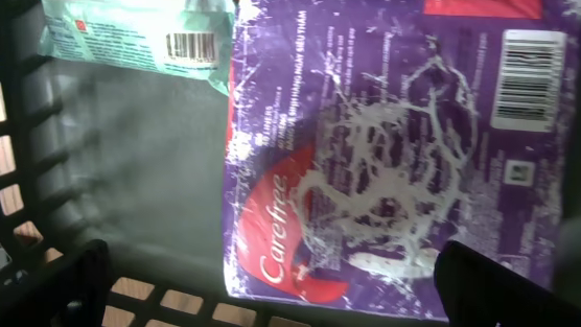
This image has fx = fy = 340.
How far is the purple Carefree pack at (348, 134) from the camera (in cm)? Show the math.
Real size ≈ 11.9 cm
Endpoints: (228, 124), (562, 152)
Size in pixels = √((562 − 228)² + (152 − 124)²) = 335 px
Distance from the camera = focal length × real size / size in pixels = 340 × 11.9 / 335 = 12.1 cm
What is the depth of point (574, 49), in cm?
10.8
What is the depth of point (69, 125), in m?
0.23
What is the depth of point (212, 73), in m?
0.17
